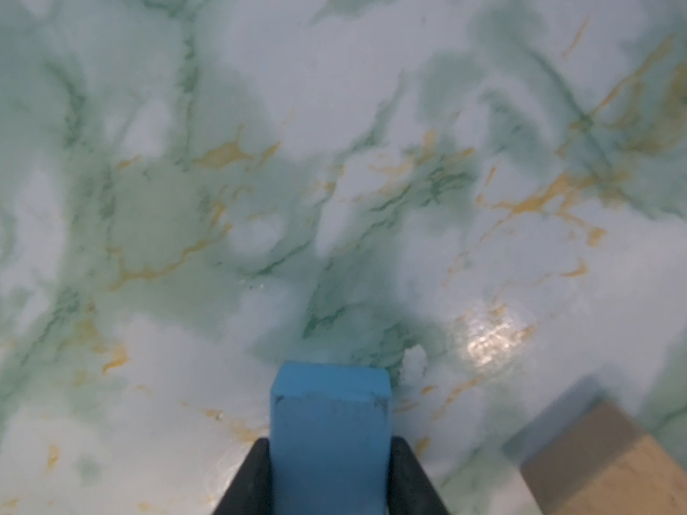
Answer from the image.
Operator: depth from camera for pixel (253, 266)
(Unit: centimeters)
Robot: ~9.0 cm
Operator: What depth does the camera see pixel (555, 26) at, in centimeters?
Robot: ~8.1 cm
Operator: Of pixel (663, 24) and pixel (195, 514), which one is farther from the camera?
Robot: Pixel (195, 514)
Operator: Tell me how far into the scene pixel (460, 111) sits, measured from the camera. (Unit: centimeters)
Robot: ~8.4 cm
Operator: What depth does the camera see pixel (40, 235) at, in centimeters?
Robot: ~8.9 cm
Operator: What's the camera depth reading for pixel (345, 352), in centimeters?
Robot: ~9.3 cm
